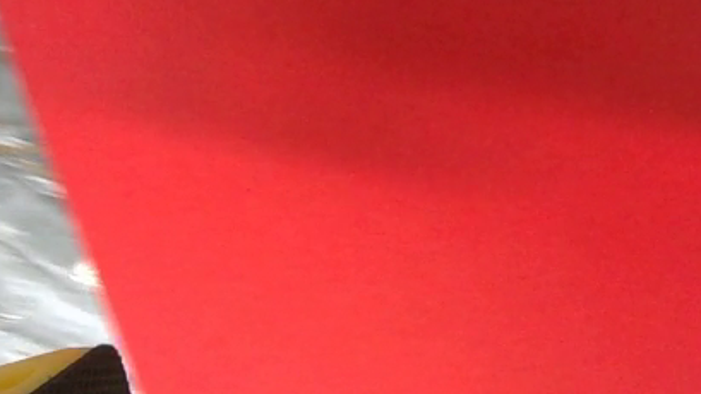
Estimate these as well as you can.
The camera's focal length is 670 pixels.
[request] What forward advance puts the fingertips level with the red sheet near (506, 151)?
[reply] Around 5.2 cm to go.
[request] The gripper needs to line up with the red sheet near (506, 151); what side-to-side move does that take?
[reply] Close to 1.3 cm to the right.
